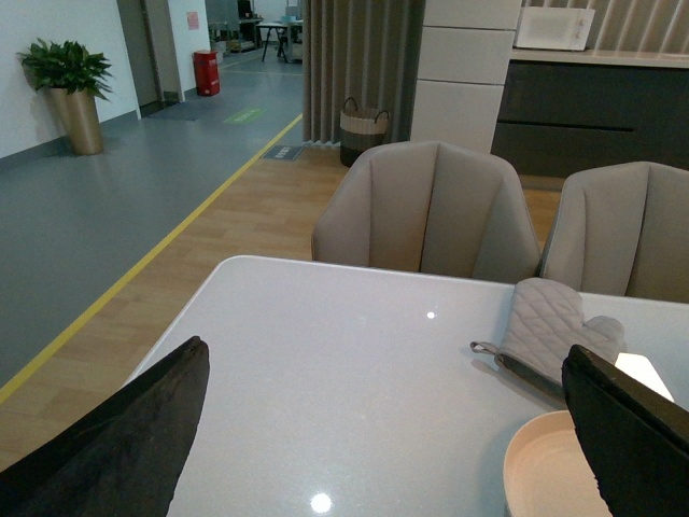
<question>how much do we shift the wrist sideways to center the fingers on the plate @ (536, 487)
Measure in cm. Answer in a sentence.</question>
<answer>The lateral shift required before the jaws line up with the plate @ (536, 487) is 18.6 cm to the right.</answer>
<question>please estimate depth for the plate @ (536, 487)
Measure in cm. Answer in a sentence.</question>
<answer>From where the picture was taken, the plate @ (536, 487) is about 43.0 cm away.</answer>
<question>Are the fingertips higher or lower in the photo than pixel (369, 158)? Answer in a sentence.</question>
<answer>The fingertips are lower in the photo.</answer>
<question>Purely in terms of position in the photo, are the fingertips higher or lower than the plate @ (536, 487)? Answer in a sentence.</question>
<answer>In the photo, the fingertips appear higher than the plate @ (536, 487).</answer>
